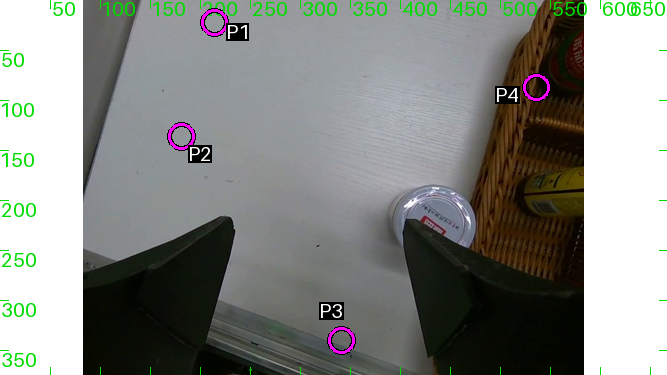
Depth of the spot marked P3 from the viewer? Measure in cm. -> Approximately 33.4 cm
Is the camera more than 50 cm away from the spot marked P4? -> No
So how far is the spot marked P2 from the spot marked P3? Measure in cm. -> Approximately 30.3 cm
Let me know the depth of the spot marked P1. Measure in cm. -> Approximately 37.1 cm
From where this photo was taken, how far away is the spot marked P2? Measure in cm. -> Approximately 37.2 cm
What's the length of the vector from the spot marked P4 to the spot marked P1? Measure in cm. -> Approximately 37.0 cm
